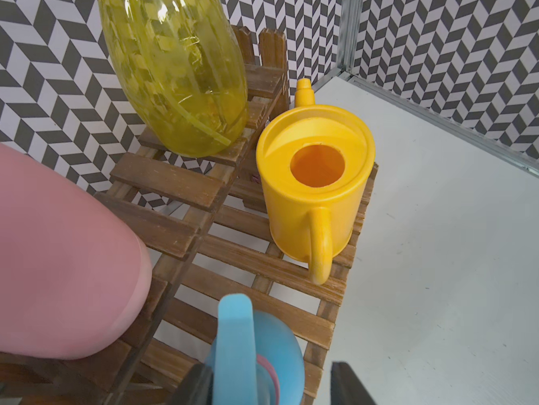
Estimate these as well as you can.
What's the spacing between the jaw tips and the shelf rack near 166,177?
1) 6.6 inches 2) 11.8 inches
1)
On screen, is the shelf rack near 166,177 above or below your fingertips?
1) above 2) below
1)
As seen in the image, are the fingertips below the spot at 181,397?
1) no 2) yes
1)
